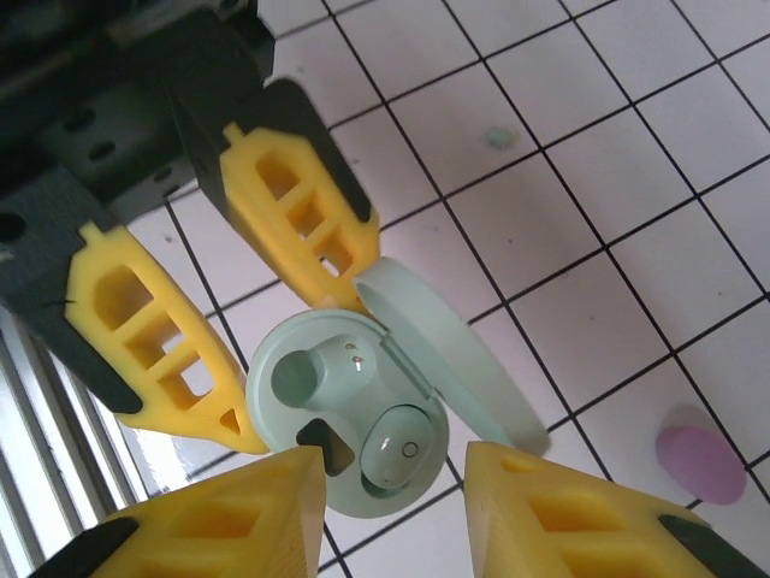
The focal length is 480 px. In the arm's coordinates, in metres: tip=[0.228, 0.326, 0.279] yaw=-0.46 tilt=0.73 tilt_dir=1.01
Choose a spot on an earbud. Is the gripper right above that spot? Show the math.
Earbud: at (400, 442)
Spot straight below the gripper: (386, 459)
Offset right in the image ≈ 0.004 m
Offset up in the image ≈ 0.004 m
Image right, in the arm's axes = (cos(yaw), sin(yaw)) = (cos(-0.46), sin(-0.46)) = (0.896, -0.444)
Image up, in the arm's axes = (-sin(yaw), cos(yaw)) = (0.444, 0.896)
Move = offset right × image right + offset up × image up = 0.004 × (0.896, -0.444) + 0.004 × (0.444, 0.896) = (0.005, 0.002) m
New position = tip + move = (0.228, 0.326) + (0.005, 0.002) = (0.233, 0.328) m
Distance to move = √(0.005² + 0.002²) = 0.005 m
Lined up (within 0.02 m)? 0.005 < 0.02, so yes
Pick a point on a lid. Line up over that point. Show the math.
Lid: at (455, 361)
Spot straight below the gripper: (386, 459)
Offset right in the image ≈ 0.011 m
Offset up in the image ≈ 0.019 m
Image right, in the arm's axes = (cos(yaw), sin(yaw)) = (cos(-0.46), sin(-0.46)) = (0.896, -0.444)
Image up, in the arm's axes = (-sin(yaw), cos(yaw)) = (0.444, 0.896)
Move = offset right × image right + offset up × image up = 0.011 × (0.896, -0.444) + 0.019 × (0.444, 0.896) = (0.018, 0.012) m
New position = tip + move = (0.228, 0.326) + (0.018, 0.012) = (0.246, 0.338) m
Distance to move = √(0.018² + 0.012²) = 0.022 m
Lined up before moving (within 0.02 m)? 0.022 ≥ 0.02, so no
